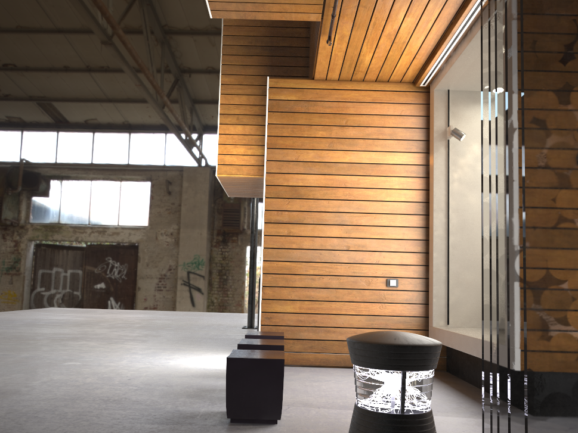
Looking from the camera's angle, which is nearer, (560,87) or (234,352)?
(560,87)

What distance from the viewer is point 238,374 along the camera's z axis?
10.1 feet

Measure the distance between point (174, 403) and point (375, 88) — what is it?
12.7ft

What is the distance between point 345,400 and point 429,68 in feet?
10.8

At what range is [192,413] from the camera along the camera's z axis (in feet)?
10.8

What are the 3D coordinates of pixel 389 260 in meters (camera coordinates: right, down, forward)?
(1.05, 0.46, 5.53)

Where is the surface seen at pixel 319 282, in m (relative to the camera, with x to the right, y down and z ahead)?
(0.32, 0.69, 5.49)

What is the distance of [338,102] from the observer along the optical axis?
5756 mm

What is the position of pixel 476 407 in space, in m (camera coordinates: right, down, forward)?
(1.34, 1.37, 3.74)

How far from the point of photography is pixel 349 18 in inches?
176

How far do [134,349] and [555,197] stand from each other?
19.9ft

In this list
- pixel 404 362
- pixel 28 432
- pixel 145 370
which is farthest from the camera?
pixel 145 370

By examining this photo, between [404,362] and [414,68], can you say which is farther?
[414,68]

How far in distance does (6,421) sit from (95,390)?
3.19ft

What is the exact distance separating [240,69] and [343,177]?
2.39 m

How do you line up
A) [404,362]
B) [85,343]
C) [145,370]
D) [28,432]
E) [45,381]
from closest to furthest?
[404,362], [28,432], [45,381], [145,370], [85,343]

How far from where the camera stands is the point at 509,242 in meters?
1.13

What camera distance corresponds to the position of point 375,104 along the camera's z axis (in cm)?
576

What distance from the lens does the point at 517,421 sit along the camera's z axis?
1084 mm

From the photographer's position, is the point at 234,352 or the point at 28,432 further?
the point at 234,352

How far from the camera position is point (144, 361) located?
5.46 meters

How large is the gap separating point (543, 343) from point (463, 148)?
477 cm

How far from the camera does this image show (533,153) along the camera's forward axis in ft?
3.54
